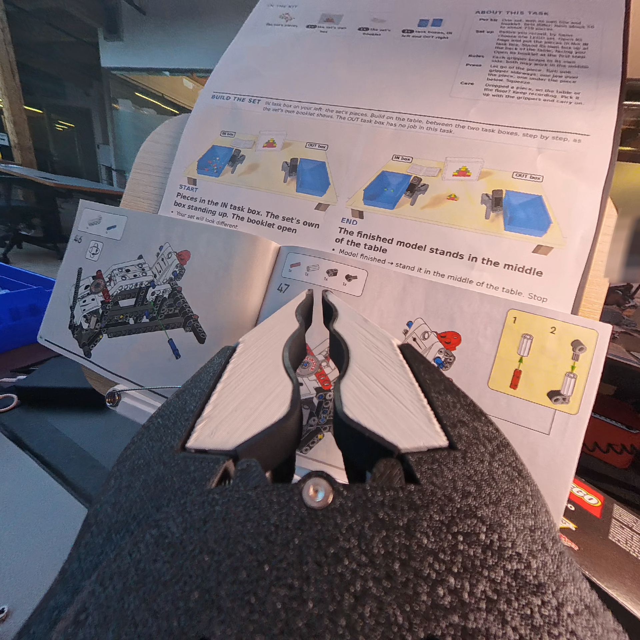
Estimate the camera's range to the spot at pixel x=443, y=24. (Unit: inches) Round it. Say it as you would aloud.

Eight inches

Can you tell if the spot at pixel x=164, y=269 is more than 5.2 inches away from the camera? Reply YES or NO.

YES

How far are the spot at pixel x=194, y=34 and the spot at pixel x=76, y=352 from each other, in inches? Round it. Say it as you would aloud.

Two hundred eleven inches

Where along the depth axis is the spot at pixel x=149, y=344, counting from the camera, in inches? Round it. Say it as you would aloud.

Seven inches

